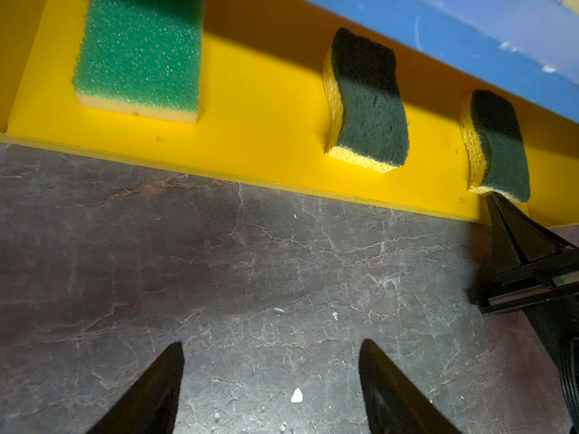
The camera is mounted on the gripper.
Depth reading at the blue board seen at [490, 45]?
About 3.1 inches

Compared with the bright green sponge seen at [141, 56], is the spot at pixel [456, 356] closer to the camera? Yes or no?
No

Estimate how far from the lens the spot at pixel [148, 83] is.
About 5.6 inches

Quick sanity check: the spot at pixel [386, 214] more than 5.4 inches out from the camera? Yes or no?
Yes

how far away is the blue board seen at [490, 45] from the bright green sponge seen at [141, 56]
About 6.7 inches

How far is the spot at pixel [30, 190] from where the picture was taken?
About 5.2 inches

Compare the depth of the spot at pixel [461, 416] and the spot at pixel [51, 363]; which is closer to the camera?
The spot at pixel [51, 363]

